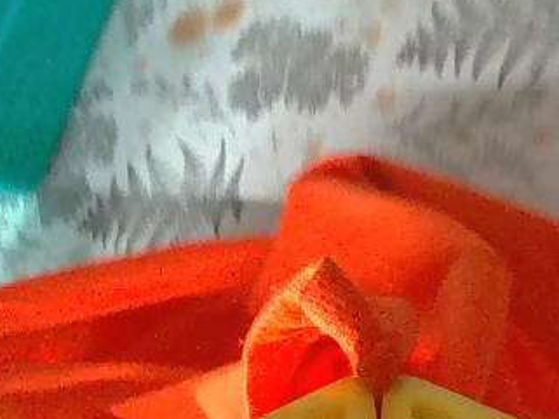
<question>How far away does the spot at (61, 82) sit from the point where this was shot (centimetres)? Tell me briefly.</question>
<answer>The spot at (61, 82) appears at a camera distance of 60.0 cm.</answer>
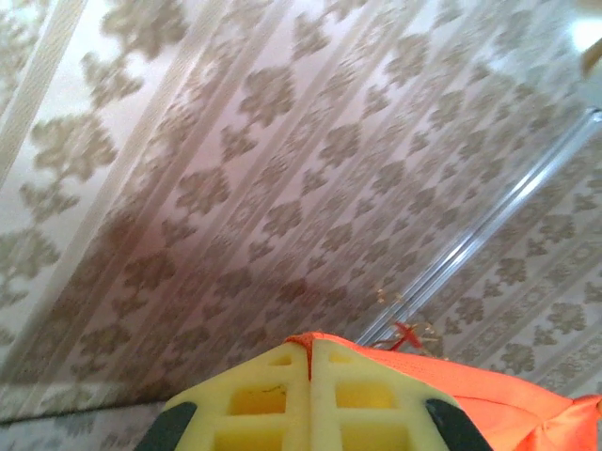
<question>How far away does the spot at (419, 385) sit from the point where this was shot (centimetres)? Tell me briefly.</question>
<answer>The spot at (419, 385) appears at a camera distance of 6.8 cm.</answer>
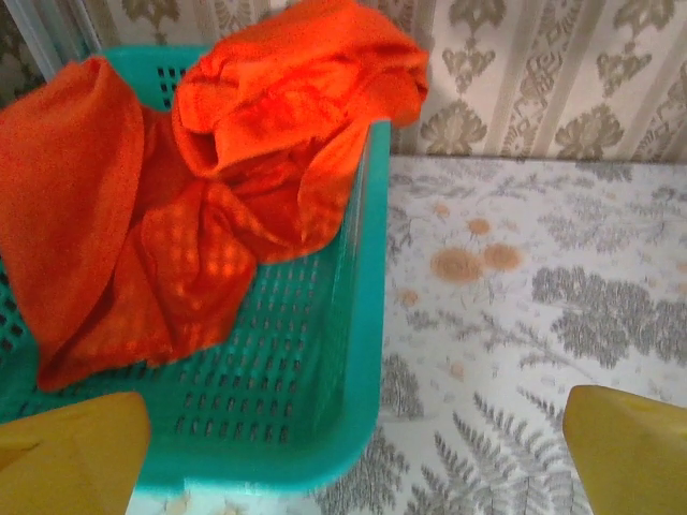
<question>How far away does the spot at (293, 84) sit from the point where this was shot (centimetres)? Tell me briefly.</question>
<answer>The spot at (293, 84) appears at a camera distance of 29.6 cm.</answer>
